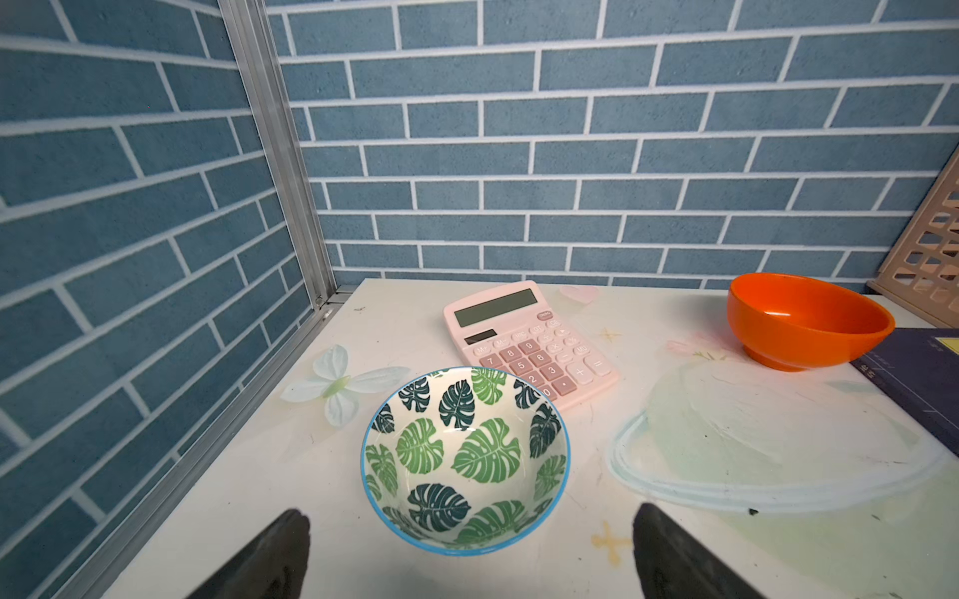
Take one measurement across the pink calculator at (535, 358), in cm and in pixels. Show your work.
Actual span ~ 14.6 cm
Opposite edges: (474, 294), (578, 403)
Span in pixels = sqrt((578 - 474)**2 + (403 - 294)**2) = 151 px
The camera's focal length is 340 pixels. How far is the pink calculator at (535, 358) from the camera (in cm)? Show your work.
Depth = focal length * actual span / span in pixels = 340 * 14.6 / 151 = 32.9 cm
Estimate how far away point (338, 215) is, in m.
0.482
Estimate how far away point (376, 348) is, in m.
0.359
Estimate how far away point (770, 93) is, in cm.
35.7
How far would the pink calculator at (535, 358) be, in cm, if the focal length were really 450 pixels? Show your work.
Depth = focal length * actual span / span in pixels = 450 * 14.6 / 151 = 43.5 cm
